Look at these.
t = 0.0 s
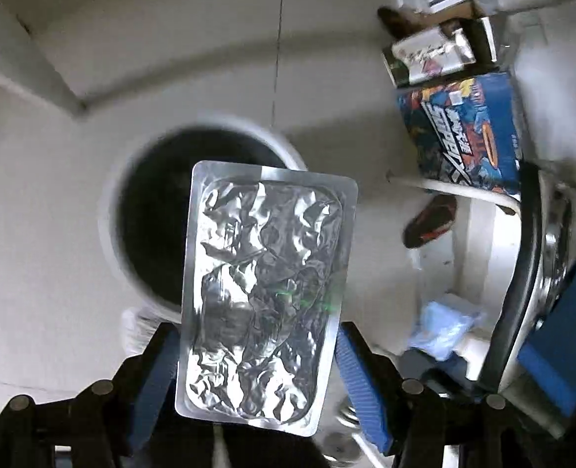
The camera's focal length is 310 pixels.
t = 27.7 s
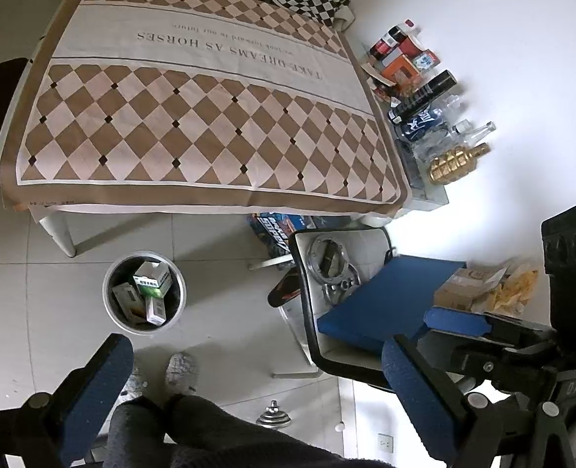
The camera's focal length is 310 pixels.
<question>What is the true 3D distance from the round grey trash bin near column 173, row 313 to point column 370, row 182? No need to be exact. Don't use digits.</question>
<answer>Six hundred sixty-nine millimetres.</answer>
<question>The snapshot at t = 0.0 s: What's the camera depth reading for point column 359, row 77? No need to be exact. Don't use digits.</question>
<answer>Six hundred fifty-six millimetres.</answer>
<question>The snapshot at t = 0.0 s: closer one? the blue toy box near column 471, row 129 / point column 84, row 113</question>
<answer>Point column 84, row 113.</answer>
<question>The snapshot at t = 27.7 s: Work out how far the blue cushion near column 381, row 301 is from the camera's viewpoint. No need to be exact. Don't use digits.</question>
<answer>Eight hundred forty-five millimetres.</answer>
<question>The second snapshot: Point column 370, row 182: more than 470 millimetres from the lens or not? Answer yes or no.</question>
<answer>Yes.</answer>
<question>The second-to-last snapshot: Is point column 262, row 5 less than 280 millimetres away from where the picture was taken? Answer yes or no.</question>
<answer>No.</answer>
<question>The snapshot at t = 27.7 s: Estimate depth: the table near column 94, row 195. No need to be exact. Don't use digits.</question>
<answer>Four hundred nineteen millimetres.</answer>
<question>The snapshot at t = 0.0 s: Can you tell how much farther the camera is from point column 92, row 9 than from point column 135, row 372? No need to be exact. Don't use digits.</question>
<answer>Three hundred twenty-seven millimetres.</answer>
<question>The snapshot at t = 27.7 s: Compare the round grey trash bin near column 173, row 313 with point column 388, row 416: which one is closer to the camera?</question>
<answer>The round grey trash bin near column 173, row 313.</answer>
